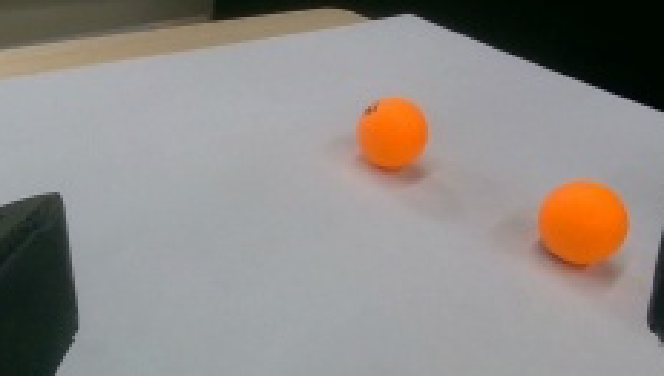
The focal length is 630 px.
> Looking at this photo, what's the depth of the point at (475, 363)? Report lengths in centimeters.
In this image, the depth of the point at (475, 363) is roughly 24.4cm.
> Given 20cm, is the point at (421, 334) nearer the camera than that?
no
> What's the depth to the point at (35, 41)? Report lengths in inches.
The point at (35, 41) has a depth from the camera of 59.4in.
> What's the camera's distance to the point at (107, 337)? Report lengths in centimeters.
The point at (107, 337) is at a depth of 22.3cm.
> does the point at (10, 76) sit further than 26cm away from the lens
yes
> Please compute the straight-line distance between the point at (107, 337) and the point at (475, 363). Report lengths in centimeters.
Measured point to point, the point at (107, 337) and the point at (475, 363) are 13.9cm apart.
